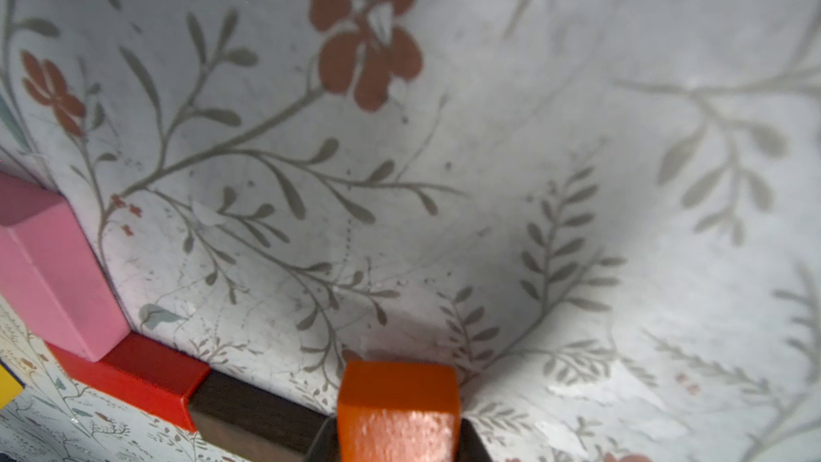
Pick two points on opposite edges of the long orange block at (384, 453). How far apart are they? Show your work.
True size ≈ 2.7 cm
Endpoints: (340, 453), (455, 453)
Size in the image = 455 − 340 = 115 px
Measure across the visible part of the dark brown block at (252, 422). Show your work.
True size ≈ 2.8 cm
Endpoints: (238, 454), (266, 391)
Size in the image = √((266 − 238)² + (454 − 391)²) = 69 px
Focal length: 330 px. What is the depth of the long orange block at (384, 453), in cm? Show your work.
Distance = focal length × true size / size in the image = 330 × 2.7 / 115 = 7.7 cm
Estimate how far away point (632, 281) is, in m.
0.061
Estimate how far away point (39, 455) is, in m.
0.425
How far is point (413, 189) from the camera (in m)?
0.063
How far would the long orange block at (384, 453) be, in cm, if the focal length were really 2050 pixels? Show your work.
Distance = focal length × true size / size in the image = 2050 × 2.7 / 115 = 48.1 cm
